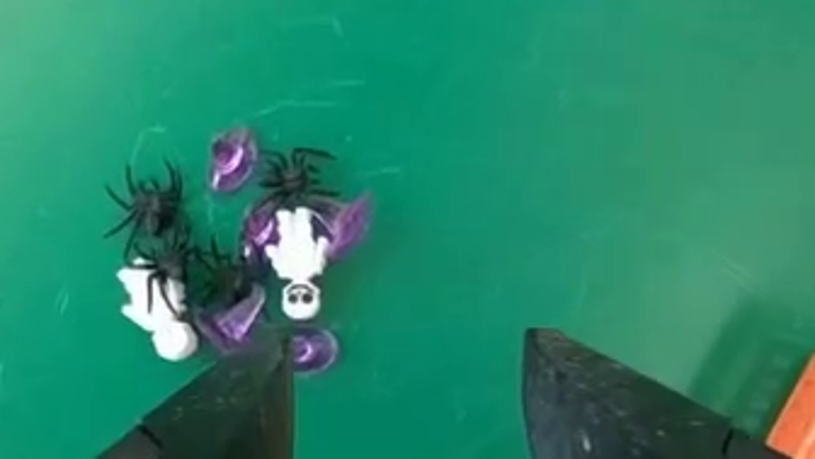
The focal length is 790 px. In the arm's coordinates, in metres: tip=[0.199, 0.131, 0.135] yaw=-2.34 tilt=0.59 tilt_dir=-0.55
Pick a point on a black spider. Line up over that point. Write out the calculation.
Black spider: at (151, 207)
Going straight down, the gripper lands at: (440, 384)
Gap right in the picture: about -0.095 m
Gap up in the picture: about 0.058 m
Picture right, in the arm's axes = (cos(yaw), sin(yaw)) = (cos(-2.34), sin(-2.34)) = (-0.696, -0.718)
Picture up, in the arm's axes = (-sin(yaw), cos(yaw)) = (0.718, -0.696)
Move = gap right * picture right + gap up * picture up = -0.095 * (-0.696, -0.718) + 0.058 * (0.718, -0.696) = (0.108, 0.028) m
Target = tip + move = (0.199, 0.131) + (0.108, 0.028) = (0.307, 0.159) m
Distance to move = sqrt(0.108^2 + 0.028^2) = 0.112 m
Lined up before the move (within 0.02 m)? 0.112 >= 0.02, so no
